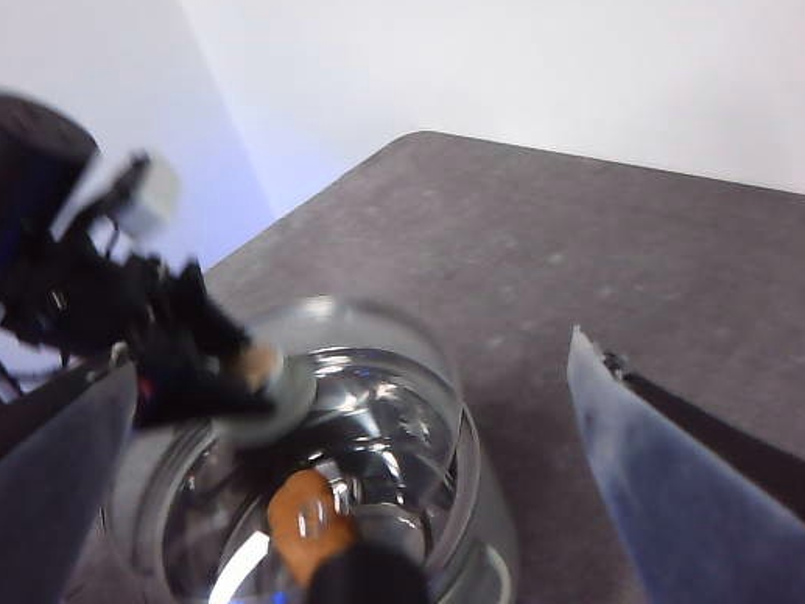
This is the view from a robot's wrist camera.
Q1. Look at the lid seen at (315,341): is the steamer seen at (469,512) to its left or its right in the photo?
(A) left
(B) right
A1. B

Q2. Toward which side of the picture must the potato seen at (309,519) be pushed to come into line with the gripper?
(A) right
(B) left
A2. A

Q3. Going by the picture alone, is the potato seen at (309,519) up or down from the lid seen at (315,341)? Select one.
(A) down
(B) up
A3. A

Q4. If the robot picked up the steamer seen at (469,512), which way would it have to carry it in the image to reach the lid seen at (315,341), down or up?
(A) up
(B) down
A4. A

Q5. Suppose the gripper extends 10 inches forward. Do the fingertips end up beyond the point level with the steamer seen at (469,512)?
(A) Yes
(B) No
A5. A

